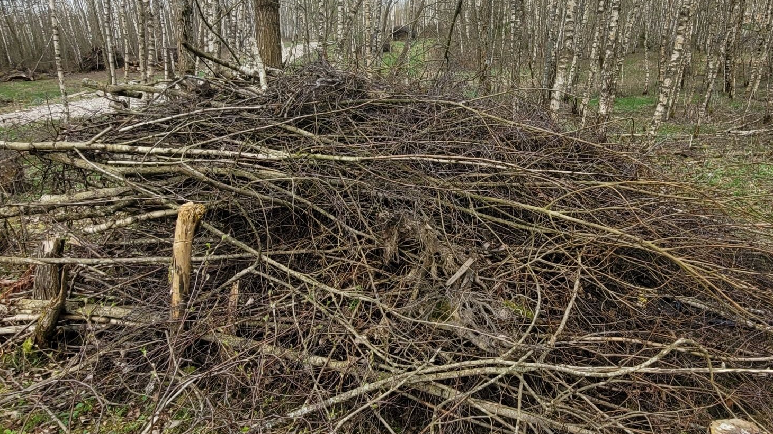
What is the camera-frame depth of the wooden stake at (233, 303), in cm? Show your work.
Edges: (235, 280), (229, 334)
Real size across the line of sight ≈ 35.5 cm
Apparent size = sqrt((235 - 229)^2 + (334 - 280)^2) = 54 px
Focal length ≈ 440 px
Depth = focal length * real size / apparent size = 440 * 35.5 / 54 = 289.3 cm
